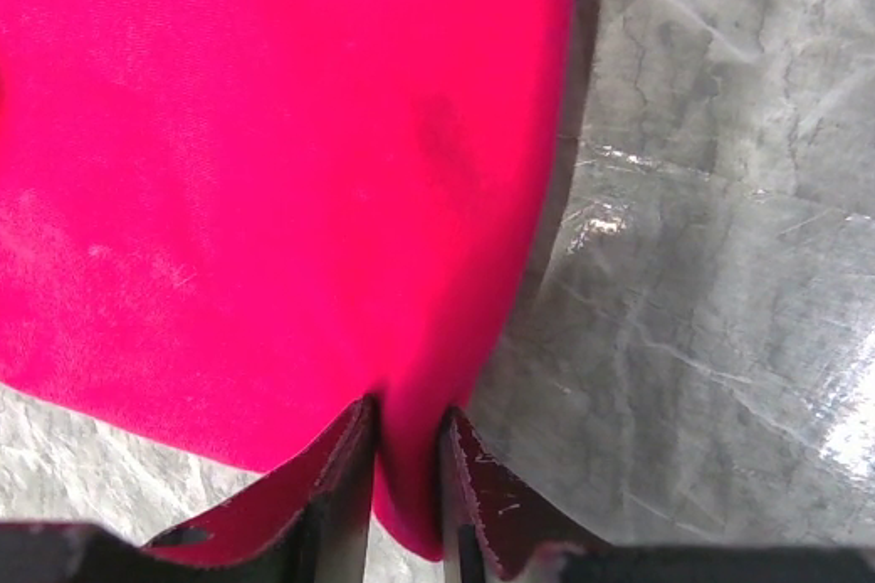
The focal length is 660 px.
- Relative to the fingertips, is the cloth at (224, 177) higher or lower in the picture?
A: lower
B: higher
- B: higher
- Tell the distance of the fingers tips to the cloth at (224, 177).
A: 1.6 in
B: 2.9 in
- B: 2.9 in
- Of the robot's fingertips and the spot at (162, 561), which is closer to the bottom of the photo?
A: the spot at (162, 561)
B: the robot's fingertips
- A: the spot at (162, 561)
